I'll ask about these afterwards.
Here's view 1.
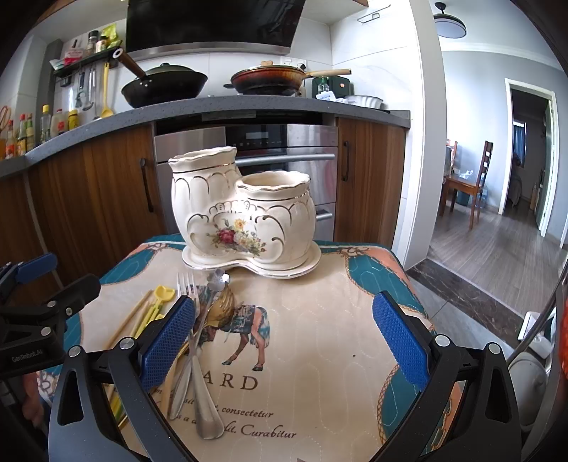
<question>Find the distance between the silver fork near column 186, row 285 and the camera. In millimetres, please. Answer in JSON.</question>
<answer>{"answer_mm": 255}</answer>
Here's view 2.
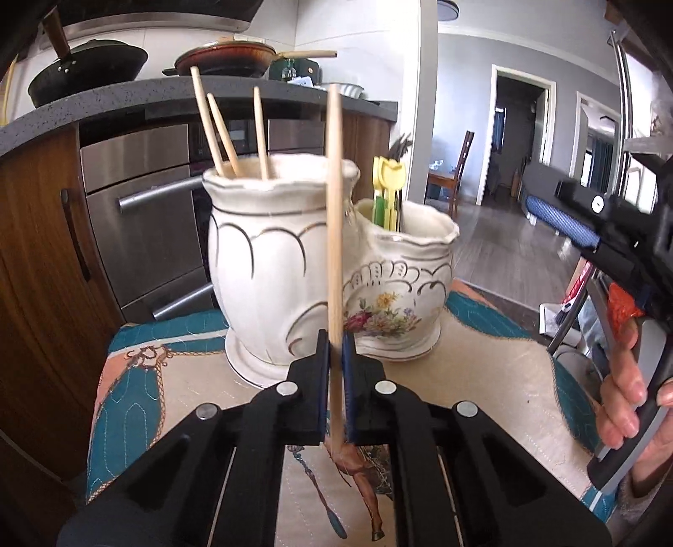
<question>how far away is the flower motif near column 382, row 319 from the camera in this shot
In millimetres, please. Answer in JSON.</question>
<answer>{"answer_mm": 168}</answer>
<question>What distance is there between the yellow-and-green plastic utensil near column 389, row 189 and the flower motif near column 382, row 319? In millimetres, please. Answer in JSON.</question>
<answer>{"answer_mm": 97}</answer>
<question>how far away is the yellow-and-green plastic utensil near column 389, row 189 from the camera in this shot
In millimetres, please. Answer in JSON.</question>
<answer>{"answer_mm": 187}</answer>
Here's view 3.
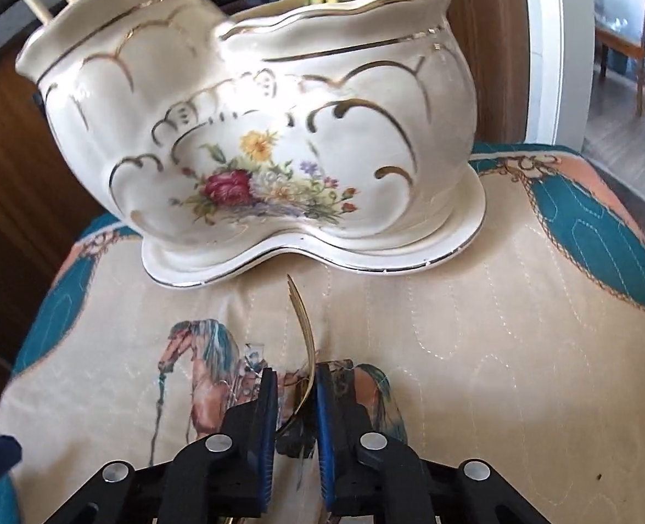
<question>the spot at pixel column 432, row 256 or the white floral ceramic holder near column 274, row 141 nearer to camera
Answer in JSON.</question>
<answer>{"answer": "white floral ceramic holder near column 274, row 141"}</answer>
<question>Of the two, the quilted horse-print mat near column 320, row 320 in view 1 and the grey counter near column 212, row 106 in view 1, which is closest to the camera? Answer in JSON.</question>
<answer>{"answer": "quilted horse-print mat"}</answer>
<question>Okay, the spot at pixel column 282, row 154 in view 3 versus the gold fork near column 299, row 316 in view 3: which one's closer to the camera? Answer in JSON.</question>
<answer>{"answer": "spot at pixel column 282, row 154 in view 3"}</answer>
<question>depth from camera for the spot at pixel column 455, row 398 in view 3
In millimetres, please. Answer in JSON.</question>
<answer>{"answer_mm": 112}</answer>
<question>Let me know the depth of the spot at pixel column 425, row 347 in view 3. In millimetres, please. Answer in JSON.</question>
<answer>{"answer_mm": 128}</answer>
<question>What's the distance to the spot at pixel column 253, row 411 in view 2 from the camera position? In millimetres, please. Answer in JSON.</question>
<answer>{"answer_mm": 66}</answer>
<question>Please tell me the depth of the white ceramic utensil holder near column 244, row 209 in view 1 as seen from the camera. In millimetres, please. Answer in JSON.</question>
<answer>{"answer_mm": 222}</answer>
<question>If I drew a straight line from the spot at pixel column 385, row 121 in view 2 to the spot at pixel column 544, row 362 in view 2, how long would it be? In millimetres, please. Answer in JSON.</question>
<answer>{"answer_mm": 975}</answer>
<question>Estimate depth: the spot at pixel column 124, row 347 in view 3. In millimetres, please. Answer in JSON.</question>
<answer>{"answer_mm": 163}</answer>
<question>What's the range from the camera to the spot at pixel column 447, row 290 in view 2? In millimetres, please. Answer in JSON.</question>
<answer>{"answer_mm": 170}</answer>
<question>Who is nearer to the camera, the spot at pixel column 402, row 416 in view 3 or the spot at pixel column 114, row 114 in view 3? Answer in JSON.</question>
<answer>{"answer": "spot at pixel column 114, row 114 in view 3"}</answer>
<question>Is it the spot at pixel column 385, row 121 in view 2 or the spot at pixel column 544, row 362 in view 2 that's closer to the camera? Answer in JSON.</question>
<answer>{"answer": "spot at pixel column 544, row 362 in view 2"}</answer>
